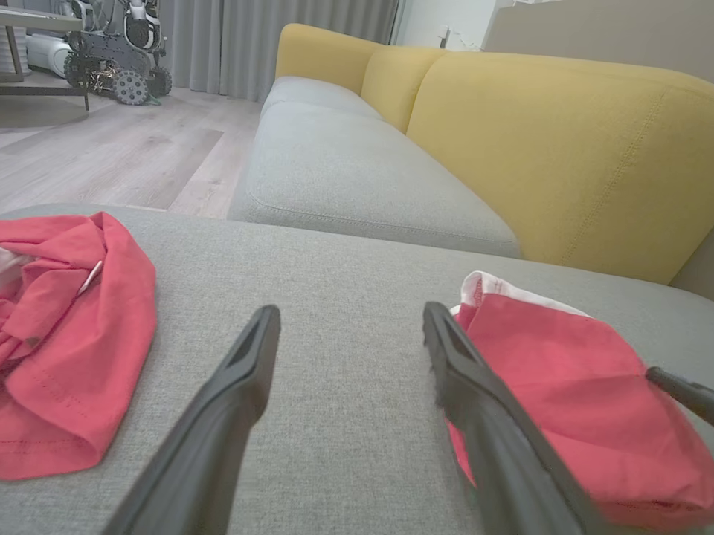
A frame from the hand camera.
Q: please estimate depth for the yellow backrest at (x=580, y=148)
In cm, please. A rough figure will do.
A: 68 cm.
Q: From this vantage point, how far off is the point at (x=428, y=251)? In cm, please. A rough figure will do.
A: 47 cm.
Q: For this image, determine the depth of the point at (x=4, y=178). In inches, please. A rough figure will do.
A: 45 in.
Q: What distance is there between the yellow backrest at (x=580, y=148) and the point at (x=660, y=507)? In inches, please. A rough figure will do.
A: 26 in.
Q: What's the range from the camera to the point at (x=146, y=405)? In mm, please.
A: 200 mm.
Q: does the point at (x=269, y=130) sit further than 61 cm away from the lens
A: Yes.
